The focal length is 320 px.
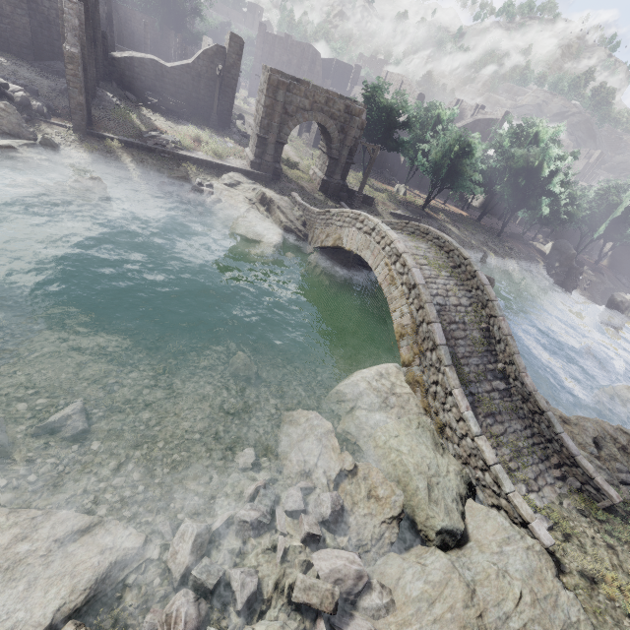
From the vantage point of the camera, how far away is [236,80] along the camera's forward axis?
27828 millimetres

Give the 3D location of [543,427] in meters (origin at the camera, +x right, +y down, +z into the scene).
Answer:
(7.84, 3.86, 10.80)

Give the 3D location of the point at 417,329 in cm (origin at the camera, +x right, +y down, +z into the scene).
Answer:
(358, 50, 1096)

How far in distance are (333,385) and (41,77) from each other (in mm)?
26927

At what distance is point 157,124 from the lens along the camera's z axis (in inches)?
872

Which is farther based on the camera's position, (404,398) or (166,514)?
(404,398)

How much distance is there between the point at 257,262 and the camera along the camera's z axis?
16.9 m

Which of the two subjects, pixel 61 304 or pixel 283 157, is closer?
pixel 61 304

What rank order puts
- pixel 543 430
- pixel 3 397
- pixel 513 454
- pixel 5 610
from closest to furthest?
pixel 5 610 → pixel 3 397 → pixel 513 454 → pixel 543 430

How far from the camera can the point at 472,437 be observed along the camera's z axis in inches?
357

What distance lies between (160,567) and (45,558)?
1.80 meters

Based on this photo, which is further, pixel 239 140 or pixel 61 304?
pixel 239 140

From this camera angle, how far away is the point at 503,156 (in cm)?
3741

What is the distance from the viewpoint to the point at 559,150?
33.3m

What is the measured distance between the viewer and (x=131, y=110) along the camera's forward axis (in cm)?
2098

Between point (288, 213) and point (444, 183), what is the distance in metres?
21.1

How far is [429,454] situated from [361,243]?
28.6 feet

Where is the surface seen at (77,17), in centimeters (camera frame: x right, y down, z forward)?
(-1193, -1494, 1580)

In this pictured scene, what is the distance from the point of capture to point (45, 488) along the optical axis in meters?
6.28

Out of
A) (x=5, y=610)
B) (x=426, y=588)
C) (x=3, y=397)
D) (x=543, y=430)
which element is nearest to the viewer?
(x=5, y=610)

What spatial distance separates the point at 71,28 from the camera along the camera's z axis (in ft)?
51.9

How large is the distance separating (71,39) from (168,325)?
16.3m

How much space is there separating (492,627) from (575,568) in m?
3.45
